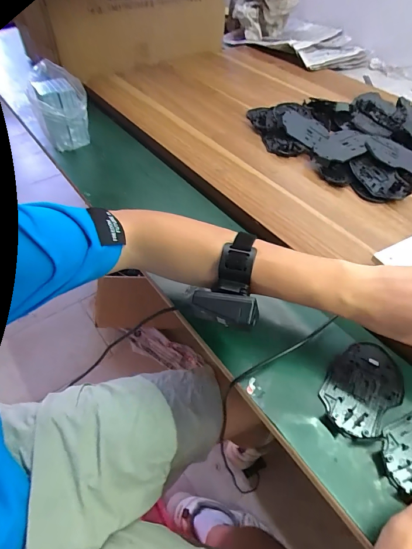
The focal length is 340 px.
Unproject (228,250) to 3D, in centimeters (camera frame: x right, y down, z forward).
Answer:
(2.4, -2.6, 36.2)

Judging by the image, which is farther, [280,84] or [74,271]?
[280,84]

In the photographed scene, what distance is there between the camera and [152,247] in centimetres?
38.3

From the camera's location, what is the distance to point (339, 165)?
1.931ft

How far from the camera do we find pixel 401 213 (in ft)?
1.759

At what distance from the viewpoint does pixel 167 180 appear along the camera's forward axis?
622mm

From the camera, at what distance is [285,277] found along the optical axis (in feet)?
1.155

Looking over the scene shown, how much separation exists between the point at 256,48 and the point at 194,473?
4.146ft

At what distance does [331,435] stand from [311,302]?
0.137 m

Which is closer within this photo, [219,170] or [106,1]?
[219,170]

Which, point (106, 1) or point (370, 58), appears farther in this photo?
point (370, 58)

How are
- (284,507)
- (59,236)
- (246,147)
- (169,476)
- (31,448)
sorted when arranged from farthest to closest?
(284,507) > (246,147) > (169,476) > (31,448) > (59,236)

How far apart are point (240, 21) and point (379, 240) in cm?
89.3

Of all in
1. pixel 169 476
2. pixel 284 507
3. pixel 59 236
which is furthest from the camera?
pixel 284 507

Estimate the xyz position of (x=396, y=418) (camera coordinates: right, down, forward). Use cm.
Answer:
(19.9, 15.1, 35.4)

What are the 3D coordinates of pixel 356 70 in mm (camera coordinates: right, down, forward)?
(441, -597, 991)

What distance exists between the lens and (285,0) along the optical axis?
3.173 ft

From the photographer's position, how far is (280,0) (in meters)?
0.953

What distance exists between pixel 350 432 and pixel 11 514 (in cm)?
39.2

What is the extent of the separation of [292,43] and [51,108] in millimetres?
654

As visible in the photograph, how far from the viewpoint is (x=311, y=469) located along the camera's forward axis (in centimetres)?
33.3

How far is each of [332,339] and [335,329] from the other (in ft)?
0.050

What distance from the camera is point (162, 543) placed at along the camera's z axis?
46.5 centimetres
